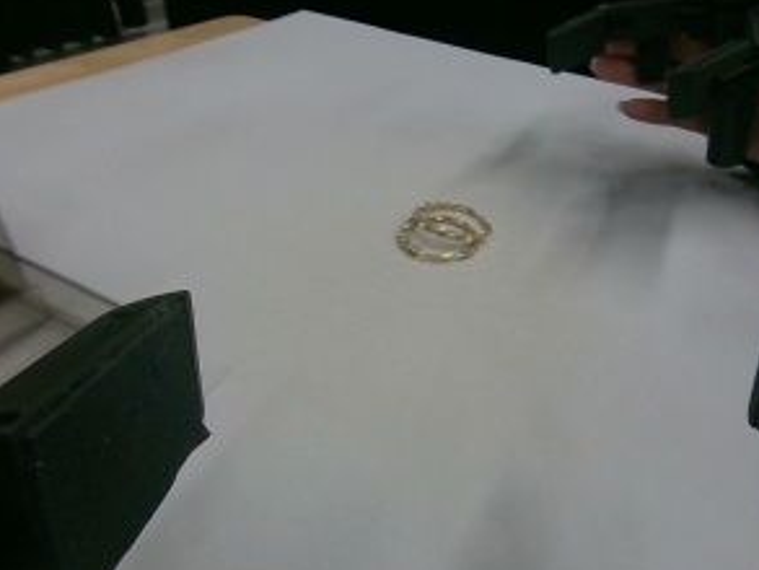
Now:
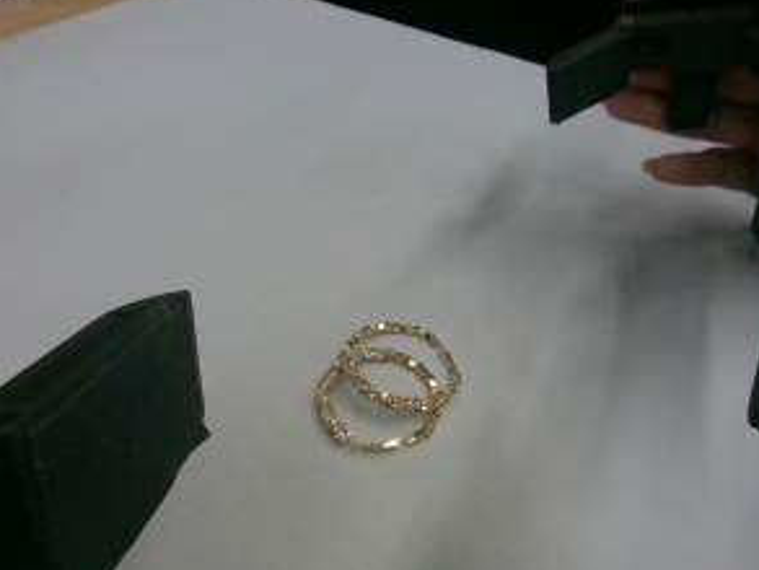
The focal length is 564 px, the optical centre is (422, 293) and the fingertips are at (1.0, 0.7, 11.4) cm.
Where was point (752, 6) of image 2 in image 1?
out of view
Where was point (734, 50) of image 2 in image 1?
[674, 22]
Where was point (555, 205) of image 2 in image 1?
[563, 153]
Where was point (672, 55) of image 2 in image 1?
[635, 29]
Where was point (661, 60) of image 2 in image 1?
[628, 33]
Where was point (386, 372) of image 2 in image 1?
[442, 225]
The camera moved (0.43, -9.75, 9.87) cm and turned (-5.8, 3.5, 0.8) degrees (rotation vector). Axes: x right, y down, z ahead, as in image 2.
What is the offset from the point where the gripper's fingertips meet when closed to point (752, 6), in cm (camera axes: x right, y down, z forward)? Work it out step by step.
Same point in image 1: out of view, so can't triangulate
Depth: about 21.1 cm
Right of the camera: about 12.5 cm
Down from the camera: about -10.9 cm
From the fingertips = (right, down, depth) - fingertips = (12.5, -10.9, 21.1) - (1.0, 0.7, 11.4) = (11.5, -11.6, 9.7) cm
Would closing now pinch that exact spot? no
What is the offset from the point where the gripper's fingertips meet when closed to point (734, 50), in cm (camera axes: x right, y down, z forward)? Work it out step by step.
Same point in image 1: (674, 22)
Lens distortion: small
Corrected for the turn = (674, 22) rotated by (5.8, -3.5, -0.8) degrees = (642, -47)
Parallax in y = -47 - 50 = -97 px
Pixels from centre = -47 - 293 = -340 px
Depth = (focal length * move down - pixels from centre * move ahead) / parallax = (564 * (-9.75) - (-340) * 9.87) / (-97) = (-5499 - (-3355.8)) / (-97) = -2143.2 / (-97) = 22.1 cm
Right of the camera = (x - centre x) * depth / focal length = (734 - 422) * 22.1 / 564 = 12.2 cm
Down from the camera = (y - centre y) * depth / focal length = (50 - 293) * 22.1 / 564 = -9.5 cm
From the fingertips = (right, down, depth) - fingertips = (12.2, -9.5, 22.1) - (1.0, 0.7, 11.4) = (11.2, -10.2, 10.7) cm
Would closing now pinch that exact spot? no
